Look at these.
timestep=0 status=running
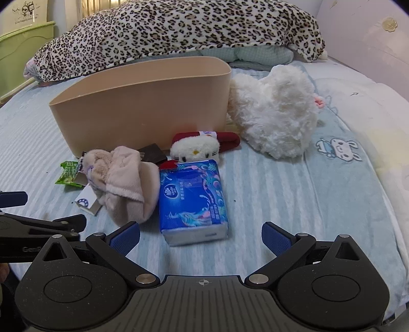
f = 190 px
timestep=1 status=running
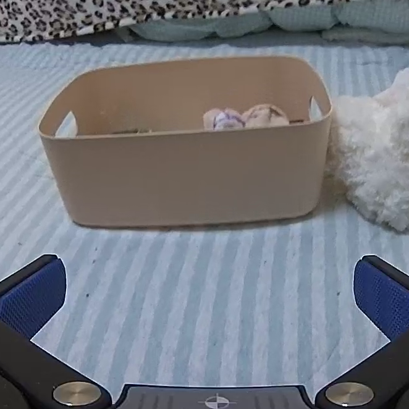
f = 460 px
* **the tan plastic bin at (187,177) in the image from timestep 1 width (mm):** 272
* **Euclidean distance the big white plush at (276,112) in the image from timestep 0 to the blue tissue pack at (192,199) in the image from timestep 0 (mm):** 171
